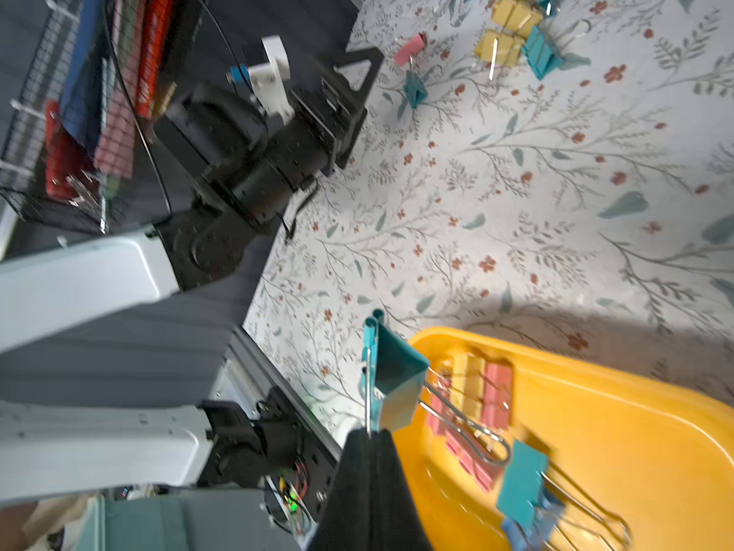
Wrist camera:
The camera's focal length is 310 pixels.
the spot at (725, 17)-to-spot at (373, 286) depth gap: 20.1 cm
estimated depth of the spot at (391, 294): 41.2 cm
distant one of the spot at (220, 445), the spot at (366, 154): the spot at (366, 154)
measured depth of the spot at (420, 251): 39.5 cm
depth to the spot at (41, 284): 23.1 cm
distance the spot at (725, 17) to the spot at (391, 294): 37.5 cm
